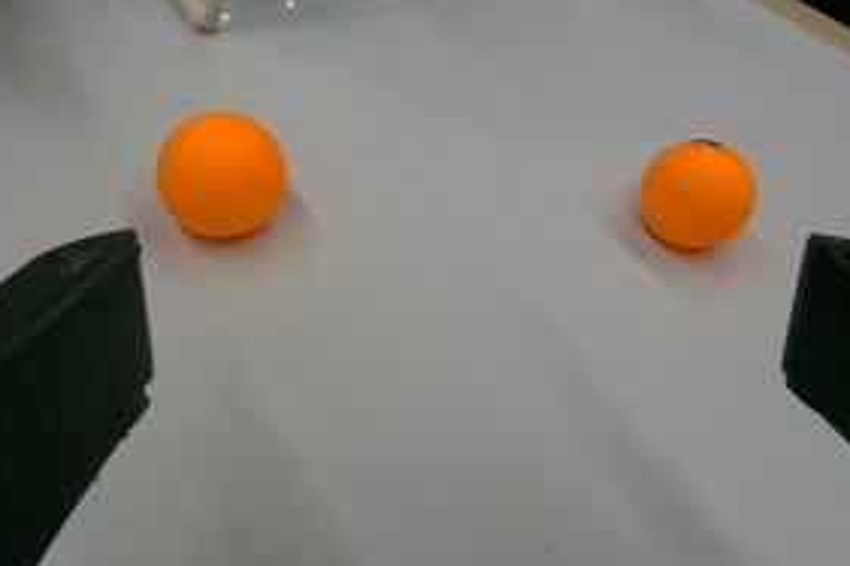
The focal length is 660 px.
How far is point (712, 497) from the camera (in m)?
0.18
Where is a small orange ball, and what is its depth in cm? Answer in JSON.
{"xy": [697, 192], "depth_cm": 22.5}
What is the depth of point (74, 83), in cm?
25.8
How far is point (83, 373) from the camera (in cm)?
6.8
